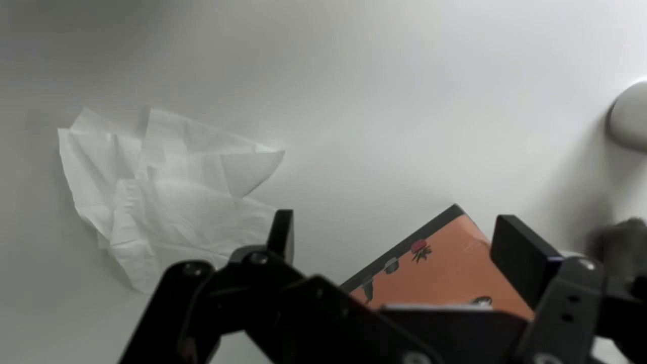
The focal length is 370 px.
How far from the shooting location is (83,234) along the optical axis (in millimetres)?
544

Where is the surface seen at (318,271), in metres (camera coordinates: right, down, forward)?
(-0.011, 0.133, 0.564)

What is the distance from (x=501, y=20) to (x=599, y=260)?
38.3 centimetres

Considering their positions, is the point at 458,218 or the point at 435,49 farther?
the point at 458,218

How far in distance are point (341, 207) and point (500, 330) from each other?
44.1cm

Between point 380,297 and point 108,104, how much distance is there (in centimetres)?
43.4

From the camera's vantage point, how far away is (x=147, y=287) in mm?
571

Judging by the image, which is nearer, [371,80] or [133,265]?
[371,80]

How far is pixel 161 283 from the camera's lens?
10.2 cm

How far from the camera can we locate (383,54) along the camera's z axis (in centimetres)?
46.5

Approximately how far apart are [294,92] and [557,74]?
0.335 metres

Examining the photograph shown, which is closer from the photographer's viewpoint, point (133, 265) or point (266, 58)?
point (266, 58)

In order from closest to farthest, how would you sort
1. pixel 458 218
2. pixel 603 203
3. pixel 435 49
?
pixel 435 49, pixel 458 218, pixel 603 203

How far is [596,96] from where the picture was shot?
48.0 centimetres

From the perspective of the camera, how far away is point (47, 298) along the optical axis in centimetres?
57.9

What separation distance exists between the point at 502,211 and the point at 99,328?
65.1 centimetres

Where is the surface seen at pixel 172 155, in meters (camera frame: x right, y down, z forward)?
(-0.206, -0.038, 0.500)

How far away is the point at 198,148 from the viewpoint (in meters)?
0.501

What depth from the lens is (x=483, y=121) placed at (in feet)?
1.611

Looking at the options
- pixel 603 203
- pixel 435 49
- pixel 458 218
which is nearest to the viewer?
pixel 435 49

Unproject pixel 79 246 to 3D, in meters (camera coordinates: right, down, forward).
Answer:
(-0.365, 0.094, 0.550)

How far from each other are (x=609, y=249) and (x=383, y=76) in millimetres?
407

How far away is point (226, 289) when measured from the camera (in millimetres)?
110
